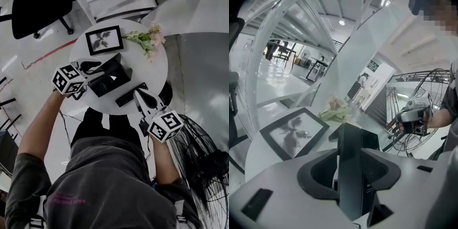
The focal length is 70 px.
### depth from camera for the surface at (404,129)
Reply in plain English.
I'd say 175 millimeters.

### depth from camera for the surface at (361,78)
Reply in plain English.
I'd say 3002 millimeters.

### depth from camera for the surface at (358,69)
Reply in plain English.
I'd say 428 millimeters.

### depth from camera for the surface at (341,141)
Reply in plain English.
I'd say 126 millimeters.

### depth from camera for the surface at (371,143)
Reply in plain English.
I'd say 148 millimeters.

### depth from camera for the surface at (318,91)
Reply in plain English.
I'd say 517 millimeters.

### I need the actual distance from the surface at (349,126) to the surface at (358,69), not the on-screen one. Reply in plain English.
I'd say 463 millimeters.

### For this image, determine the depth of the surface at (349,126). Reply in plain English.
Its depth is about 140 millimeters.

